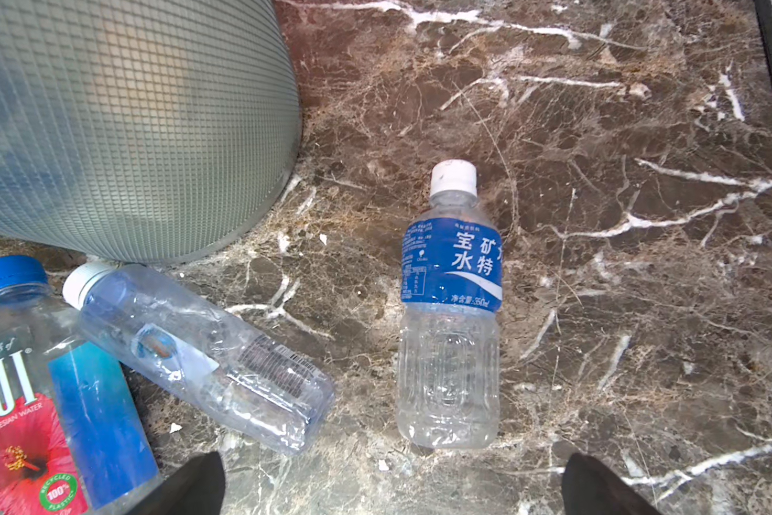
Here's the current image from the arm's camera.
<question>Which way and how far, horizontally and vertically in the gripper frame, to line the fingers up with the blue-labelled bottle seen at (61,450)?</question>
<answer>17.6 cm to the left, 7.7 cm down.</answer>
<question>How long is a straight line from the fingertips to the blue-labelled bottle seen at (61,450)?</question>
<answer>20.5 cm.</answer>
